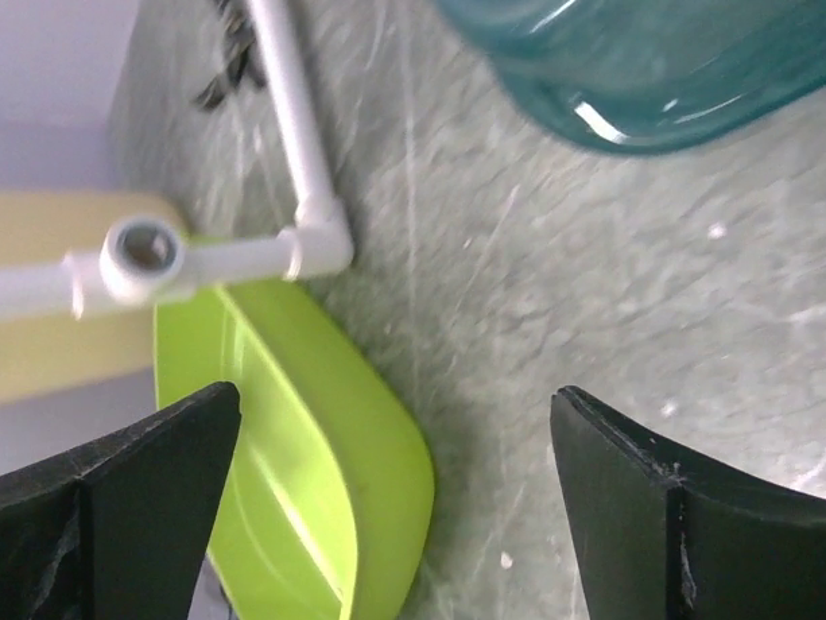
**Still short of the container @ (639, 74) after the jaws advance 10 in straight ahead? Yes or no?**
no

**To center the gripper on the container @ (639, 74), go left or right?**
right

